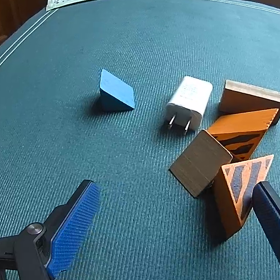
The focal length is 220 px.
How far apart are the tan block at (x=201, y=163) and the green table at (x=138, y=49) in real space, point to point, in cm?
17.8 cm

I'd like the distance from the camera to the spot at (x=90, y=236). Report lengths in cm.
13.3 cm

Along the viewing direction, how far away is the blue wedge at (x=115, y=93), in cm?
18.9 cm

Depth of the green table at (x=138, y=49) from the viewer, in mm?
261 mm

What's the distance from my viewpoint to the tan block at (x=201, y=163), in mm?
144 mm

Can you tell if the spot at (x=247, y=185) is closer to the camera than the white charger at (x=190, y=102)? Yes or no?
yes

